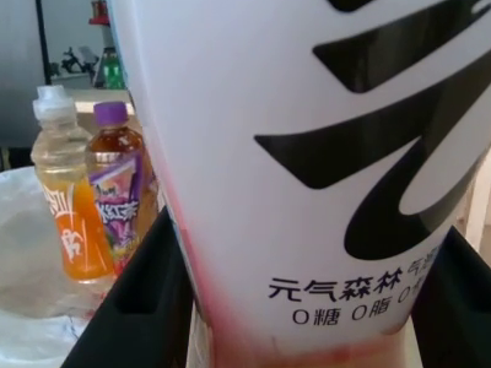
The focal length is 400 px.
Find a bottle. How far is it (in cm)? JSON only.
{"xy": [61, 142], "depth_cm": 42.0}
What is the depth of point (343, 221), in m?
0.06
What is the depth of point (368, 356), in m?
0.09
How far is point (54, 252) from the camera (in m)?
0.53
